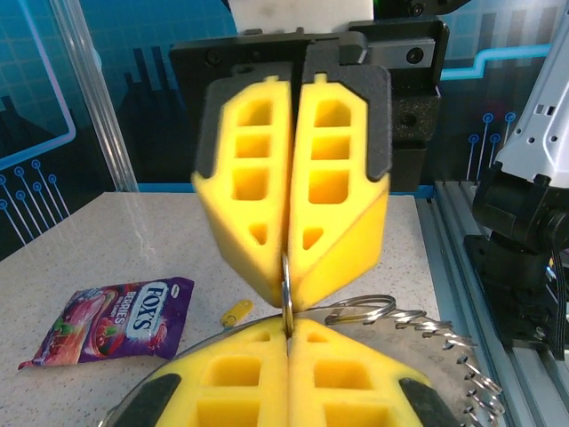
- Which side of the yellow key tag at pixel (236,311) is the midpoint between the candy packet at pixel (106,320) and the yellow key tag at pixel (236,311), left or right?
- Left.
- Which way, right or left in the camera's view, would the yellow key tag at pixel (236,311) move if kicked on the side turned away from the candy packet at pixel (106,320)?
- Left.
